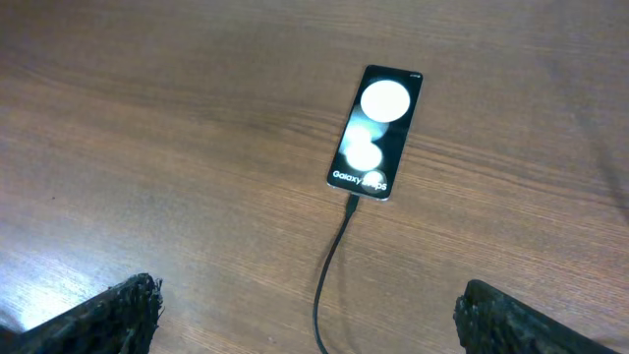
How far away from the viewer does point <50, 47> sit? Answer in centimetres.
Roughly 52.7 centimetres.
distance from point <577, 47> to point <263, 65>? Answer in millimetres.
~383 millimetres
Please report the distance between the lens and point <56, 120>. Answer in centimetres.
Somewhere near 46.4 centimetres.
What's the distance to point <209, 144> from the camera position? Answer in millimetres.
406 millimetres from the camera.
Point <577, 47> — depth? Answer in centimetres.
About 37.1 centimetres.
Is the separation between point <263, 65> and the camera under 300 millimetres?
no
